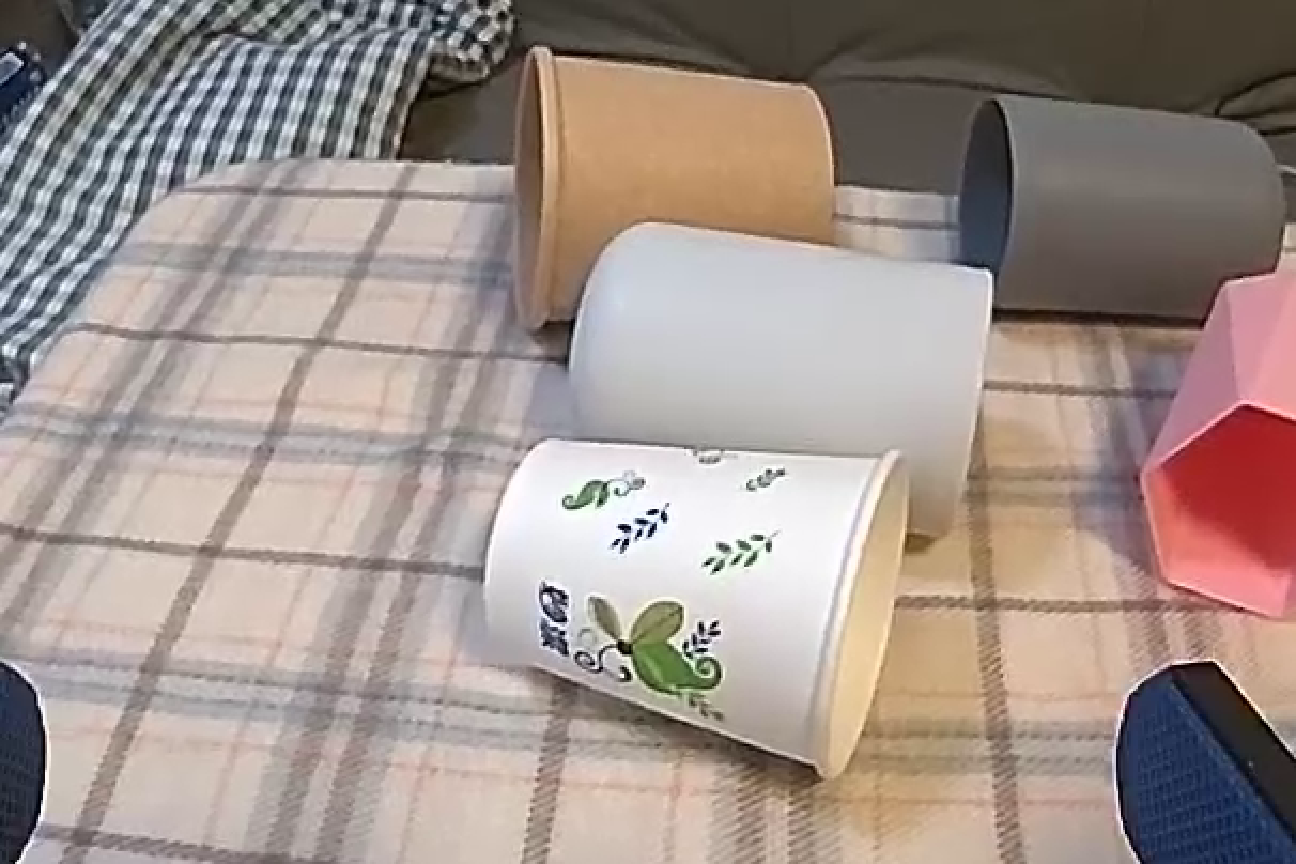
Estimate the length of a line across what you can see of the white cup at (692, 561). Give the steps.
Actual size ≈ 5.7 cm
Endpoints: (669, 718), (709, 451)
Apparent size = sqrt((709 - 669)^2 + (718 - 451)^2) = 270 px
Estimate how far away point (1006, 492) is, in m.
0.356
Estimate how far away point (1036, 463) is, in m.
0.367
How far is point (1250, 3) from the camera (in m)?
0.943
